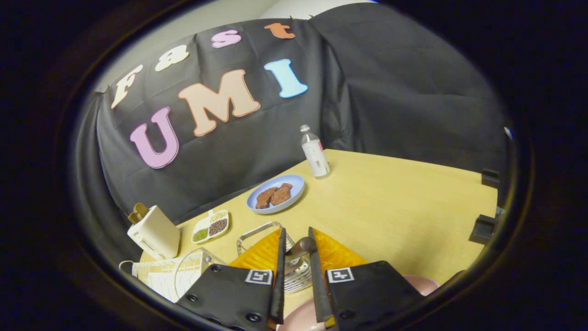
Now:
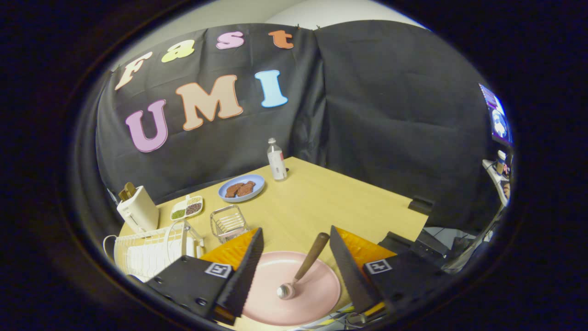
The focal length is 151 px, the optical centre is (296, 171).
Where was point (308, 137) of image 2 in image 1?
[339, 124]
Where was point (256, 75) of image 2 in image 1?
[266, 67]
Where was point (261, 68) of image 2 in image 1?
[269, 59]
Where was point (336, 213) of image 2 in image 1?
[411, 207]
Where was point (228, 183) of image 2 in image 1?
[258, 189]
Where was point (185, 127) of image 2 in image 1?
[197, 132]
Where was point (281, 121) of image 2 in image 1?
[306, 110]
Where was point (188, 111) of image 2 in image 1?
[197, 114]
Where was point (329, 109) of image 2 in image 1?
[353, 93]
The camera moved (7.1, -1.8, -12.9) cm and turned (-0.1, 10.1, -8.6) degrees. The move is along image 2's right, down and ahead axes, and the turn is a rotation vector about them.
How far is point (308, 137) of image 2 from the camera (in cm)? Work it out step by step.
Same point in image 1: (339, 124)
Lens distortion: too large to triangulate
Depth: about 112.0 cm
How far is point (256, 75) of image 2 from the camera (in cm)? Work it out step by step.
Same point in image 1: (266, 67)
Lens distortion: too large to triangulate
Depth: about 77.2 cm
